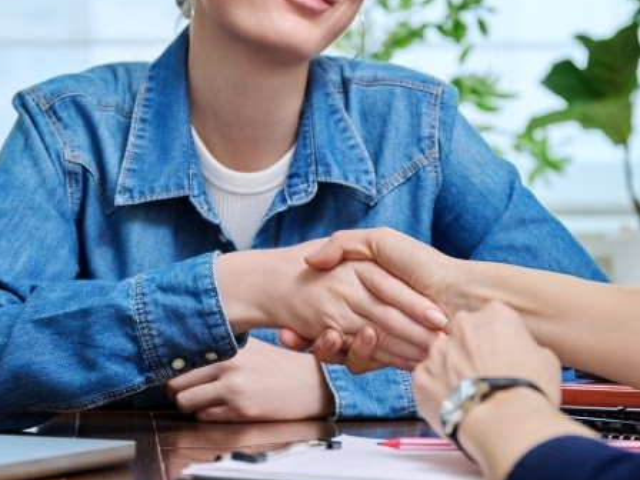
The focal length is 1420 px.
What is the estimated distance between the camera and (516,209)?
154 cm

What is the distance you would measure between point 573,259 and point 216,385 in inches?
16.9

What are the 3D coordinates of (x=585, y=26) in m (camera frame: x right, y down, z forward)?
(0.55, -0.45, 2.93)

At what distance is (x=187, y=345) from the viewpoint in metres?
1.17

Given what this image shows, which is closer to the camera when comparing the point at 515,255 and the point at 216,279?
the point at 216,279

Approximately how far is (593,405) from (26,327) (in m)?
0.46

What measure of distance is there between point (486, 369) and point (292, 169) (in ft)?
2.28

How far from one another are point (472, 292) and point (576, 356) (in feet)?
0.40

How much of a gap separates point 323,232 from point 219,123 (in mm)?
166

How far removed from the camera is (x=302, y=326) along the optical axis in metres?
1.22

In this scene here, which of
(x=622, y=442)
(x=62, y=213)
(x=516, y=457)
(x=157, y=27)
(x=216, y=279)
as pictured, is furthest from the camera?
(x=157, y=27)

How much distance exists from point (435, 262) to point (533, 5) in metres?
1.81

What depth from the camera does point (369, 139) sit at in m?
1.59

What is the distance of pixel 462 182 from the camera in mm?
1582

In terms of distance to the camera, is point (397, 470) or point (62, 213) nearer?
point (397, 470)

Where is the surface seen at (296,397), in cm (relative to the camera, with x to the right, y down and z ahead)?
(-2, 14, 129)

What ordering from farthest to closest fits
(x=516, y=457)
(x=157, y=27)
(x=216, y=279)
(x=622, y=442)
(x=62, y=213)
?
(x=157, y=27)
(x=62, y=213)
(x=216, y=279)
(x=622, y=442)
(x=516, y=457)

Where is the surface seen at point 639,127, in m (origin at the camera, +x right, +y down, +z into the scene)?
(0.67, -0.23, 2.93)

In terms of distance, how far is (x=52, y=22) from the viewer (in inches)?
112

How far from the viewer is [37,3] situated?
112 inches

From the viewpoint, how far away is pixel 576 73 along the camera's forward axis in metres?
2.25

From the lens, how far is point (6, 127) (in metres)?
2.90

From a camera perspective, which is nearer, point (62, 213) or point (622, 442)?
point (622, 442)
